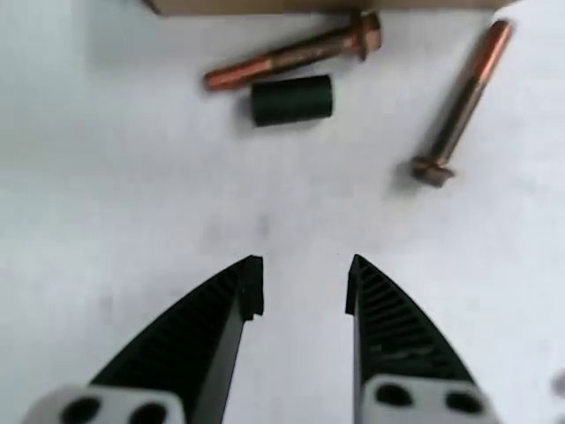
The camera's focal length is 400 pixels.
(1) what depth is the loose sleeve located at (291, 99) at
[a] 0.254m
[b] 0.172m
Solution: b
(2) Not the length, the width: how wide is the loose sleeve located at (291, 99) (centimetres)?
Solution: 1.8cm
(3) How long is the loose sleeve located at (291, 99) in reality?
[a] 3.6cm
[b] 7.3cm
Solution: a
